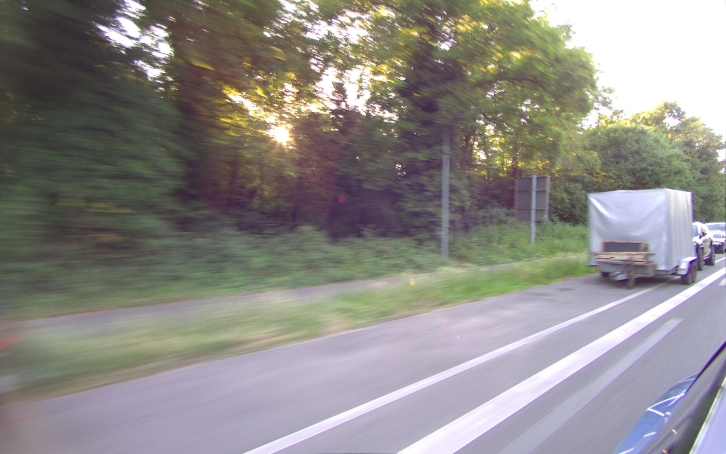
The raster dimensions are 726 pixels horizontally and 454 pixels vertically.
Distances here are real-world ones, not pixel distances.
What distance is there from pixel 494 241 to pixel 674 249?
9.08 m

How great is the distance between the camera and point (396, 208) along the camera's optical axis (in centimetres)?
1632

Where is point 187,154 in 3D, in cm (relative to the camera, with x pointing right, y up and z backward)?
(-595, 227, -1307)

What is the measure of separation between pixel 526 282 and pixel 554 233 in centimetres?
1557

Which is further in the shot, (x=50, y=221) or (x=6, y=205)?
(x=50, y=221)

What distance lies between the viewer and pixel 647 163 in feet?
102

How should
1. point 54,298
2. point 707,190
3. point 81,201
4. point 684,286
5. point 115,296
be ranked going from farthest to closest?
point 707,190 > point 684,286 > point 81,201 > point 115,296 > point 54,298

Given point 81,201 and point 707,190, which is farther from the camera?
point 707,190

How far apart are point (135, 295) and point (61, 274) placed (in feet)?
4.67

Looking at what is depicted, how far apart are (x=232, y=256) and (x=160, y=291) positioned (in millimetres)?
2392

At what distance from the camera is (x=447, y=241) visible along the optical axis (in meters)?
17.7

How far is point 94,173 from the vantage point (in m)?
8.08

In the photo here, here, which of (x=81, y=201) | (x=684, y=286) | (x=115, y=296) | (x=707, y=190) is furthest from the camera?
(x=707, y=190)

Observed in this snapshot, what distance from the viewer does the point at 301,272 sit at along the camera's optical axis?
10094mm

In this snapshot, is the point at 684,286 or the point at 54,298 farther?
the point at 684,286

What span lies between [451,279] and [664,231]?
5.51 meters

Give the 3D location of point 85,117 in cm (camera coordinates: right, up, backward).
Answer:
(-571, 211, -786)

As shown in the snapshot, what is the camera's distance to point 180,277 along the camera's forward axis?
874 cm

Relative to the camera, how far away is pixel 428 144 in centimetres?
1527

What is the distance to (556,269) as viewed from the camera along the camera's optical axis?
11.2 meters

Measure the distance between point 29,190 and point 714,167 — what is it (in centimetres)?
7138

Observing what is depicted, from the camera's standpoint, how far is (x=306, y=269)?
1075 centimetres

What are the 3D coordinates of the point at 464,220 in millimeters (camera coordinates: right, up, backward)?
(6980, 123, -24606)
